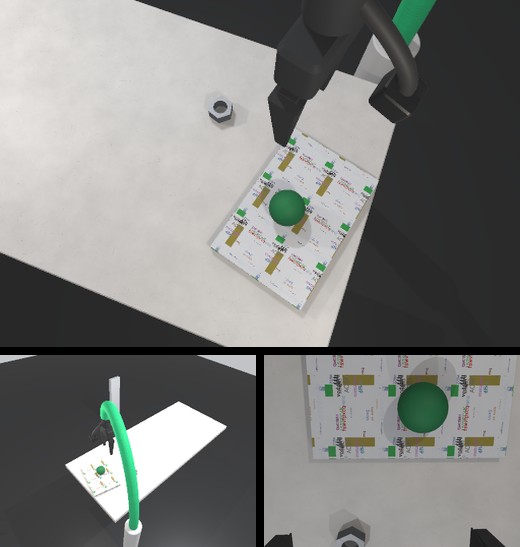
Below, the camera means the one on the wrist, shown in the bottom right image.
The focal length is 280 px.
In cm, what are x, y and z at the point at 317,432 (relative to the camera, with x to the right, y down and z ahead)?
(-9.2, -2.3, 34.4)

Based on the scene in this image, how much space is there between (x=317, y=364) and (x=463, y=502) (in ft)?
0.864

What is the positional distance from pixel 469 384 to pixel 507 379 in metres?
0.046

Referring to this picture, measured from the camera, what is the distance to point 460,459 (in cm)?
37.5

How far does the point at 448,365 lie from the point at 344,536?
0.258 meters

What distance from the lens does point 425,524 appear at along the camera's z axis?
15.73 inches

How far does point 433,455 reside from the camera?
35.6 cm

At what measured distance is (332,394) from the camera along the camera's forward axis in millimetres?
332

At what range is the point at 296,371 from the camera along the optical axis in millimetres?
339

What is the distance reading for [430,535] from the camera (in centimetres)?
40.4

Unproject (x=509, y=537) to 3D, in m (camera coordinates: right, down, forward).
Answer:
(0.172, 0.127, 0.409)

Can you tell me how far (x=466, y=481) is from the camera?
0.384 meters

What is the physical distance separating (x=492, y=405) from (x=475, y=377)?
0.041 metres

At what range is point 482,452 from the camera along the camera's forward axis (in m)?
0.357

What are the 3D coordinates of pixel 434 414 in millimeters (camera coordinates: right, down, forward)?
(44, -37, 287)

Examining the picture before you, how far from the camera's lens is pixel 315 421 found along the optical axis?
34.0cm

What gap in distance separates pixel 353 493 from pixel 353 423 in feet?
0.331
